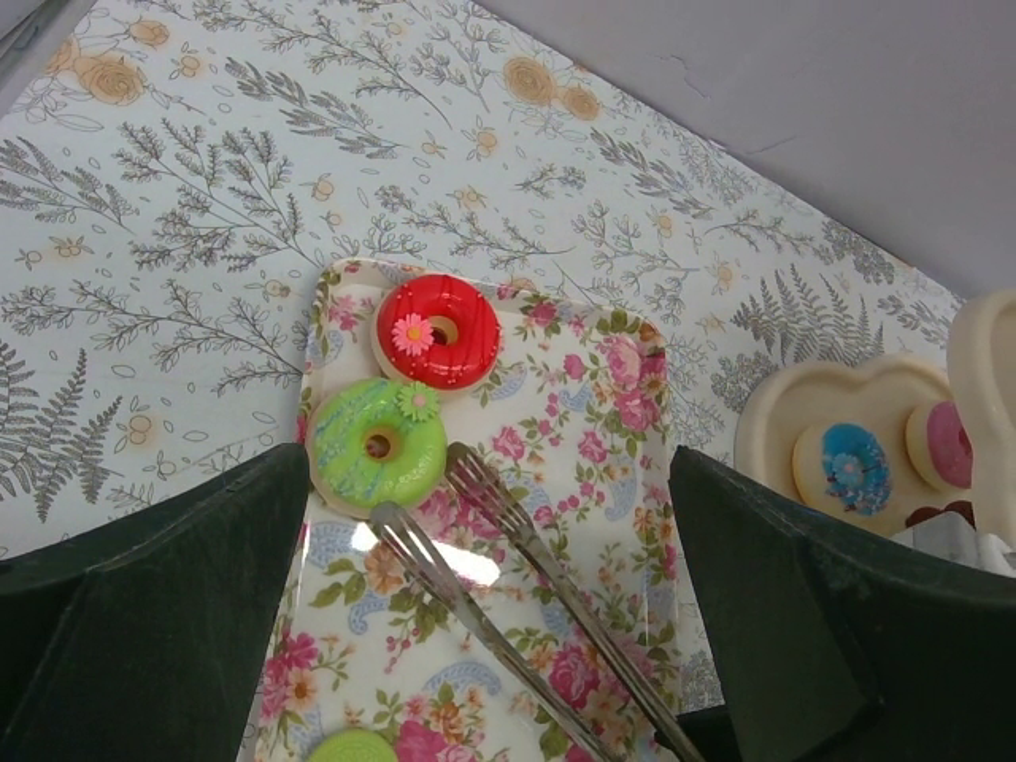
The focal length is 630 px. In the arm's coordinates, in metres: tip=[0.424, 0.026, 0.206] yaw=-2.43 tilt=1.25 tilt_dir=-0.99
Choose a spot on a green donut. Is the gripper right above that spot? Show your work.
Green donut: at (375, 435)
Spot straight below the gripper: (354, 538)
Error right in the image ~ 0.002 m
Error up in the image ~ 0.046 m
Image right, in the arm's axes = (cos(yaw), sin(yaw)) = (cos(-2.43), sin(-2.43)) = (-0.757, -0.653)
Image up, in the arm's axes = (-sin(yaw), cos(yaw)) = (0.653, -0.757)
Move = error right * image right + error up * image up = 0.002 * (-0.757, -0.653) + 0.046 * (0.653, -0.757) = (0.029, -0.036) m
Target = tip + move = (0.424, 0.026) + (0.029, -0.036) = (0.453, -0.010) m
Length of the move = sqrt(0.029**2 + (-0.036)**2) = 0.046 m
Lined up (within 0.02 m)? 0.046 >= 0.02, so no
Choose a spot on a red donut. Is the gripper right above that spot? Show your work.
Red donut: at (435, 324)
Spot straight below the gripper: (354, 538)
Error right in the image ~ 0.028 m
Error up in the image ~ 0.107 m
Image right, in the arm's axes = (cos(yaw), sin(yaw)) = (cos(-2.43), sin(-2.43)) = (-0.757, -0.653)
Image up, in the arm's axes = (-sin(yaw), cos(yaw)) = (0.653, -0.757)
Move = error right * image right + error up * image up = 0.028 * (-0.757, -0.653) + 0.107 * (0.653, -0.757) = (0.049, -0.099) m
Target = tip + move = (0.424, 0.026) + (0.049, -0.099) = (0.473, -0.073) m
Length of the move = sqrt(0.049**2 + (-0.099)**2) = 0.110 m
Lined up (within 0.02 m)? 0.110 >= 0.02, so no
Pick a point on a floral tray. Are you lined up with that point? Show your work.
Floral tray: at (372, 654)
Spot straight below the gripper: (354, 538)
Error right in the image ~ 0.013 m
Error up in the image ~ -0.054 m
Image right, in the arm's axes = (cos(yaw), sin(yaw)) = (cos(-2.43), sin(-2.43)) = (-0.757, -0.653)
Image up, in the arm's axes = (-sin(yaw), cos(yaw)) = (0.653, -0.757)
Move = error right * image right + error up * image up = 0.013 * (-0.757, -0.653) + (-0.054) * (0.653, -0.757) = (-0.045, 0.032) m
Target = tip + move = (0.424, 0.026) + (-0.045, 0.032) = (0.379, 0.058) m
Length of the move = sqrt((-0.045)**2 + 0.032**2) = 0.055 m
Lined up (within 0.02 m)? 0.055 >= 0.02, so no
